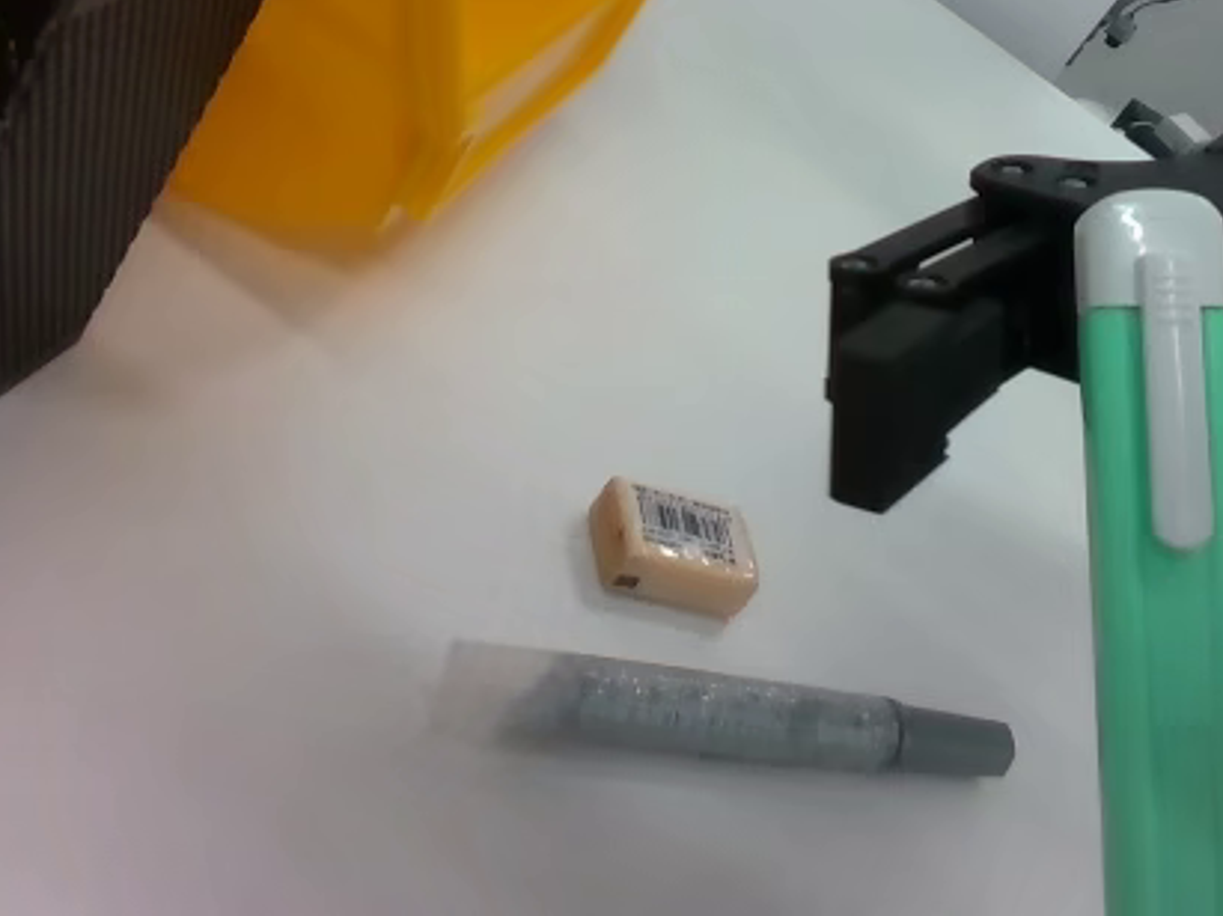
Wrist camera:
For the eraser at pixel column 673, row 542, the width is 0.023 m.
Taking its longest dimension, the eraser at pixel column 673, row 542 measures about 0.036 m.
